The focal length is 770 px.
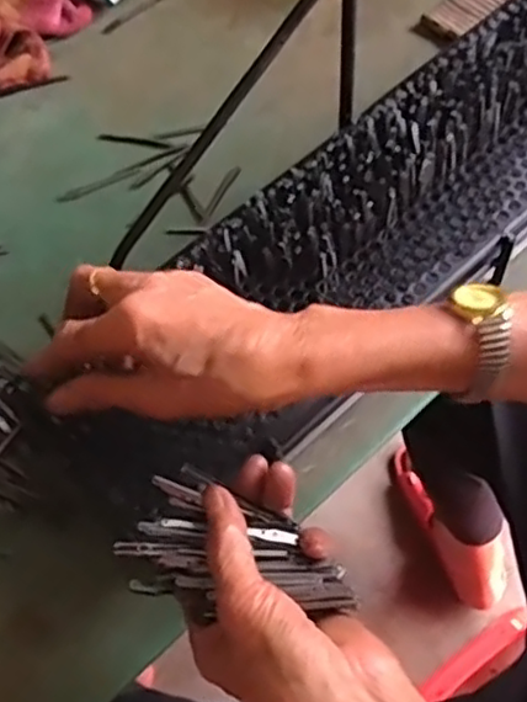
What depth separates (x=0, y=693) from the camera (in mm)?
452

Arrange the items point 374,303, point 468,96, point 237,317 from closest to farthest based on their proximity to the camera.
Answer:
1. point 237,317
2. point 374,303
3. point 468,96

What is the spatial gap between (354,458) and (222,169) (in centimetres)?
27.3

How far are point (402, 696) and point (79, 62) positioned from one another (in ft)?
2.021

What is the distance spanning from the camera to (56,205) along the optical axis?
2.086 feet

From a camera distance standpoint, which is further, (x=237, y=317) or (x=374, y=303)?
(x=374, y=303)

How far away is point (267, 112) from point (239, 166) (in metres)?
0.057

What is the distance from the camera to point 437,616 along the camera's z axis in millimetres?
1057

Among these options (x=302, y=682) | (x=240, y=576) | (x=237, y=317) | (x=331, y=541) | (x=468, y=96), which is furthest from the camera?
(x=331, y=541)

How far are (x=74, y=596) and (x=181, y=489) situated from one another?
0.145 metres

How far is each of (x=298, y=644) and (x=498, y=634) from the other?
0.629m

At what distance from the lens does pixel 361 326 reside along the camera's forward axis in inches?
15.51

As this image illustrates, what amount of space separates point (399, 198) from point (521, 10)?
206mm

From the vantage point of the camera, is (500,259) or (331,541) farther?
(331,541)

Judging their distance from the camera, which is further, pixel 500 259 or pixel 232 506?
pixel 500 259

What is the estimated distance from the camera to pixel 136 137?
0.667 metres

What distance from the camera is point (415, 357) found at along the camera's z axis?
37.6cm

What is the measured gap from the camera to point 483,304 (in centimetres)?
38.5

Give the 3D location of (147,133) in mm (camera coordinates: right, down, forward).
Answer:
(-100, -187, 671)

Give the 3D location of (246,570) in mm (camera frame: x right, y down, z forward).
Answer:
(-7, 98, 342)

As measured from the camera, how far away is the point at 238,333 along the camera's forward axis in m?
0.374

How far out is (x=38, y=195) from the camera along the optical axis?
0.642 meters

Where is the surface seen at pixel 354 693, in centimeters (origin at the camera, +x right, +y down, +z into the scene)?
(3.6, 13.7, 30.5)
